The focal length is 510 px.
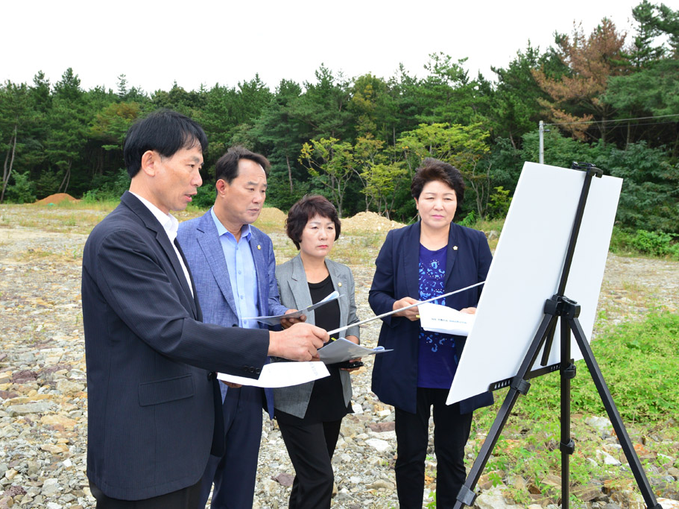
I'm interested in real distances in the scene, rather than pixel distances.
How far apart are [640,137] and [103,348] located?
89.7 feet

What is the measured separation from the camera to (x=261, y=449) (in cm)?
371

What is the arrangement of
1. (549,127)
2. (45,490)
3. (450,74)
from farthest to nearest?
1. (450,74)
2. (549,127)
3. (45,490)

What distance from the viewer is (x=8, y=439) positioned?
3.56 meters

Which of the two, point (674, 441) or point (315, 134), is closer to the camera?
point (674, 441)

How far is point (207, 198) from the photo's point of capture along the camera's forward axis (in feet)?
124

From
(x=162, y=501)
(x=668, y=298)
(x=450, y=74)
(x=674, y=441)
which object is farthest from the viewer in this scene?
(x=450, y=74)

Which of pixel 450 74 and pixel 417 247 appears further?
pixel 450 74

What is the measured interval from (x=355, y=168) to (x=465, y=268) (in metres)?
34.5

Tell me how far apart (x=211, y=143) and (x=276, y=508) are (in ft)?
133

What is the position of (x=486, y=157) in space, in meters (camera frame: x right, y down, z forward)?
(8.48, -5.60, 29.85)

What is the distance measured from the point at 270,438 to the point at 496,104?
1222 inches

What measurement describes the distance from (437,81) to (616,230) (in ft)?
65.3

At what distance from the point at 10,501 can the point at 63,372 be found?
7.00 feet

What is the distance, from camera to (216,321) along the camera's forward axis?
7.42ft

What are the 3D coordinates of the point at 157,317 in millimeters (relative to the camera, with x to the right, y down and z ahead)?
(-497, 171, 1401)

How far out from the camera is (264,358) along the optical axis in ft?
5.12

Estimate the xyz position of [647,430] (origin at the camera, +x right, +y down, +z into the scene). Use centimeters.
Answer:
(223, 128, 376)

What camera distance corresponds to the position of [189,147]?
1654mm

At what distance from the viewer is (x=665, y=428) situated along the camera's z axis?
374cm

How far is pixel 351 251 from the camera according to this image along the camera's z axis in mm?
14121

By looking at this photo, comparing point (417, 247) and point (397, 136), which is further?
point (397, 136)

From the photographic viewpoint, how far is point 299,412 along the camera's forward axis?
2.30 m
